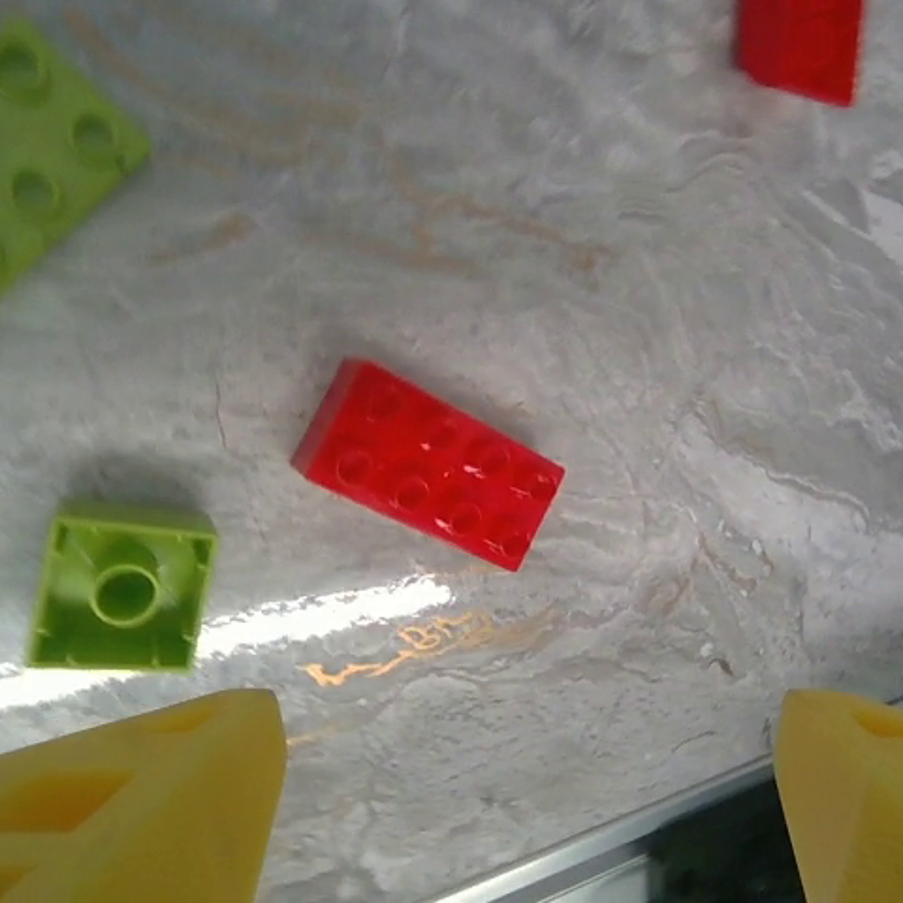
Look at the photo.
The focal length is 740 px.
Operator: For a straight-on approach to the lime plate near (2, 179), what lateral and vertical repositioning does the gripper need first?
Robot: 103 millimetres to the left and 58 millimetres up, roughly.
Operator: Is the red two-by-four brick near (429, 465) to the gripper's left or to its right?
Robot: left
Operator: If the end effector travels 40 millimetres straight along where it's pointed, does it stop short of the red two-by-four brick near (429, 465)? Return a boolean.
Robot: true
Operator: Can you tell me the distance from the gripper's fingers to the small lime brick near (121, 589)?
Robot: roughly 108 millimetres
Operator: Determine if the end effector, advanced 160 millimetres along its pointing direction, would still be short of the lime plate. Return a boolean.
Robot: false
